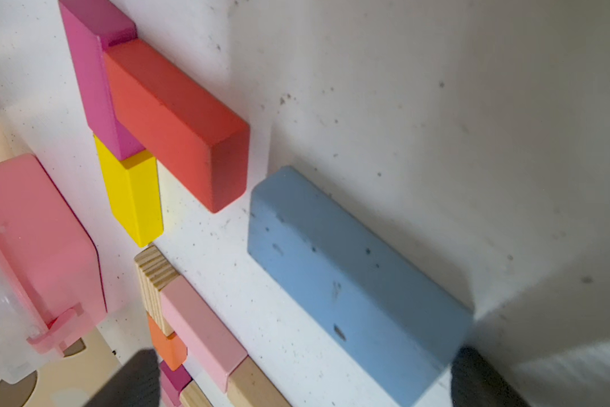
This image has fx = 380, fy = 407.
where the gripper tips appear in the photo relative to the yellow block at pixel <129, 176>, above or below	below
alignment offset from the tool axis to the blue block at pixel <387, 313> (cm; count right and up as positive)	(+1.9, +1.9)
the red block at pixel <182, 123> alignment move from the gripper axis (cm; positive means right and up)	(-3.7, +4.3)
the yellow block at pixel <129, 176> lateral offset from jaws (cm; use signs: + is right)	-8.1
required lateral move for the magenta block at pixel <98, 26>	left
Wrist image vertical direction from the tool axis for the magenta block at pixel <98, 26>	up
